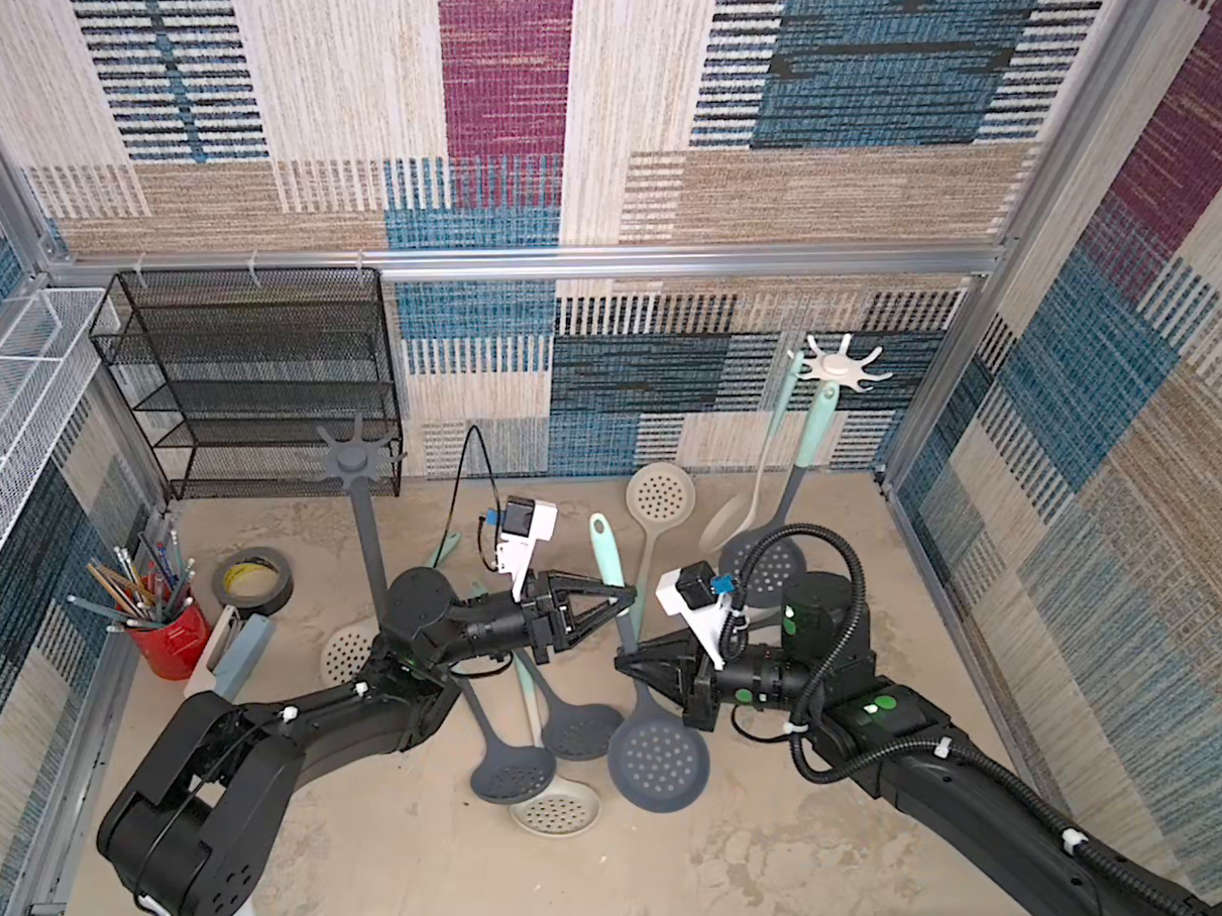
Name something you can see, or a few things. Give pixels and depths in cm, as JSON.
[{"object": "black tape roll", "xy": [285, 575], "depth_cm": 108.8}, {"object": "white skimmer", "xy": [660, 495], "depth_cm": 117.5}, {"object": "black wire mesh shelf", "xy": [239, 379], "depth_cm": 110.2}, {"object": "red pencil cup", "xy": [169, 633], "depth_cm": 93.2}]
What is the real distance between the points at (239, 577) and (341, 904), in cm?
48.6
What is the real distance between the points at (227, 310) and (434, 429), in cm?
33.7
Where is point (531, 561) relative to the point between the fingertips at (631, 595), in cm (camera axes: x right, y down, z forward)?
-9.5, -3.2, -1.5
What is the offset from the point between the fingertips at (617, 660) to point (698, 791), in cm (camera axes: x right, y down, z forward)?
8.4, 13.3, 1.3
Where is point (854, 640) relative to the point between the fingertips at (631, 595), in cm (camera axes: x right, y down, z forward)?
15.8, 3.0, -11.3
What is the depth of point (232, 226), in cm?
92.3
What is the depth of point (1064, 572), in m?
0.895
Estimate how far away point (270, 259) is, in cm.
94.6
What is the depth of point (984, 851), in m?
0.510
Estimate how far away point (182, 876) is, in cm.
46.8
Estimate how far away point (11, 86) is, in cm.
80.1
